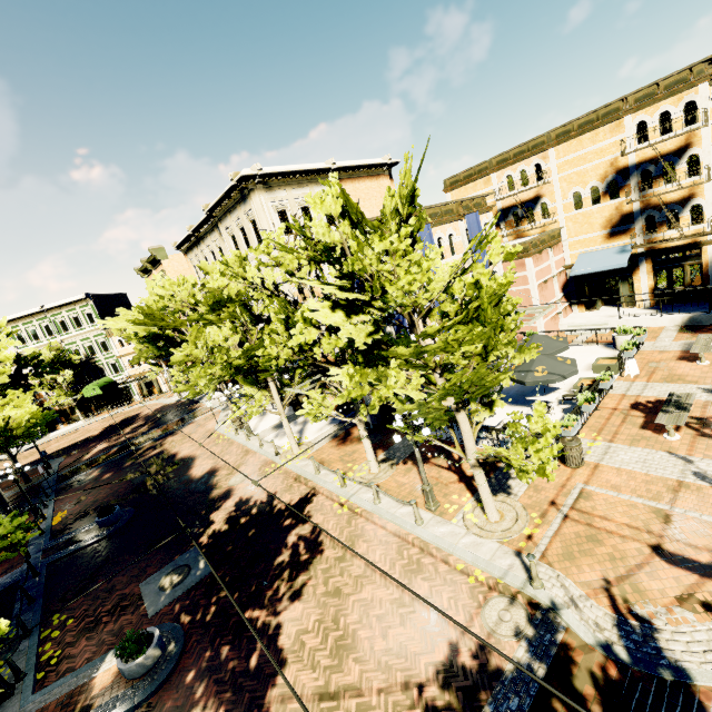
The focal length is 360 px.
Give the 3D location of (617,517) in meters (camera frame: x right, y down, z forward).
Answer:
(6.93, 4.28, 9.41)

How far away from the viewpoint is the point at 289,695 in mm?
7789

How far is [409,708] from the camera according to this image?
6949 millimetres

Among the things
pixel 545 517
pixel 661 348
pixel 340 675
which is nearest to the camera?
pixel 340 675

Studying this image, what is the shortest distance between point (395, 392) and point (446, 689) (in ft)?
19.5

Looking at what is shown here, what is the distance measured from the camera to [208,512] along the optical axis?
625 inches

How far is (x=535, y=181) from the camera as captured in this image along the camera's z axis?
24234 millimetres

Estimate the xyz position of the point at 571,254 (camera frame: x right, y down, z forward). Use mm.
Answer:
(14626, -6916, 24188)

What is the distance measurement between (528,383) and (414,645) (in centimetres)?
980

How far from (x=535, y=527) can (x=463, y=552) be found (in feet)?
7.00

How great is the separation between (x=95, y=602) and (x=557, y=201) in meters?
31.3

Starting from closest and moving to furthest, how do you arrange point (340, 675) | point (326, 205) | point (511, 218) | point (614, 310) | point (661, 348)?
1. point (326, 205)
2. point (340, 675)
3. point (661, 348)
4. point (614, 310)
5. point (511, 218)

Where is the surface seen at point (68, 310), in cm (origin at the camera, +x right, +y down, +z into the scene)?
(-3494, -547, 4325)

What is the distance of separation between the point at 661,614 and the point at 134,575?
1591cm

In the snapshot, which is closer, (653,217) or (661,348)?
(661,348)

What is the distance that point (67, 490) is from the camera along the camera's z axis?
23.7m

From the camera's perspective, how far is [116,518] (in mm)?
17062

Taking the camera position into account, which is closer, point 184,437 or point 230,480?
point 230,480

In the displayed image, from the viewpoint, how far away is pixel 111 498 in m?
20.2

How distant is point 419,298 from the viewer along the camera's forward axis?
24.5ft

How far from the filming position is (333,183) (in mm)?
6762

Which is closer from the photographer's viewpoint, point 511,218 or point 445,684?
point 445,684

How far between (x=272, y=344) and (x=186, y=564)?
8.60m
